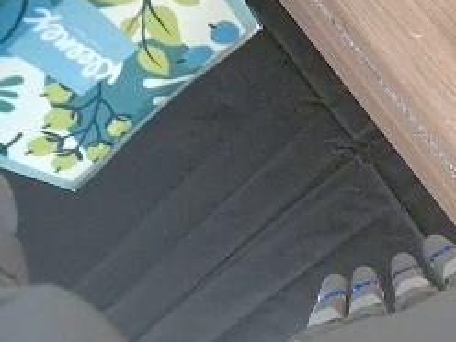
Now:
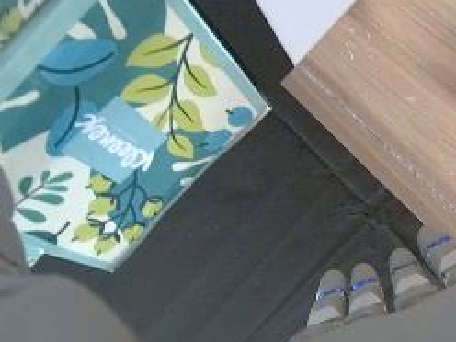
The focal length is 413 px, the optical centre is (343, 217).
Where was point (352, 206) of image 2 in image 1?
[338, 140]
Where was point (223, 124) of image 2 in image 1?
[205, 39]
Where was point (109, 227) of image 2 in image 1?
[69, 143]
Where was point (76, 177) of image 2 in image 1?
[28, 83]
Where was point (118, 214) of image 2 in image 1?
[80, 129]
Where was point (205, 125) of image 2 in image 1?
[183, 39]
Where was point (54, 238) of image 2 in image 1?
[4, 149]
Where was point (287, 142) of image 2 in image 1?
[276, 62]
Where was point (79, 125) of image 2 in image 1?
[30, 22]
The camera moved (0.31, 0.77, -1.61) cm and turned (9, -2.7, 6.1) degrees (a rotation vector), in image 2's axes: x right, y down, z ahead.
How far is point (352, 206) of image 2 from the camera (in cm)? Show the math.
Match in image 1: (338, 140)
Lens distortion: small, but non-square pixels can throw off triangulation
Depth ≈ 78.4 cm
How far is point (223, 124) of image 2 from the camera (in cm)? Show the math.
Match in image 1: (205, 39)
Lens distortion: small, but non-square pixels can throw off triangulation
Depth ≈ 22.3 cm
